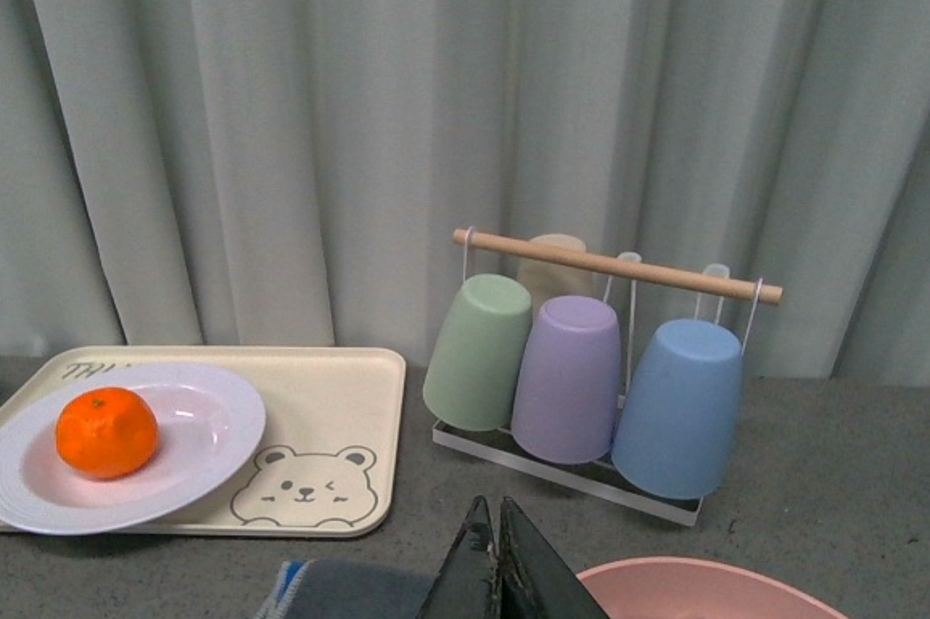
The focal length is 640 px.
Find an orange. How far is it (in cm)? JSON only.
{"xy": [106, 430], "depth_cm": 49.8}
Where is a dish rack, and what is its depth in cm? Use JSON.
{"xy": [596, 478], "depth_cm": 51.2}
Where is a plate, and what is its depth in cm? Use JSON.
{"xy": [209, 414], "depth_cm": 59.3}
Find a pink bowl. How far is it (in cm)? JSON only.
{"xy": [660, 594], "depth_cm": 32.9}
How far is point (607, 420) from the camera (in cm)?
45.3
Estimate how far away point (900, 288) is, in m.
0.627
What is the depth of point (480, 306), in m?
0.457
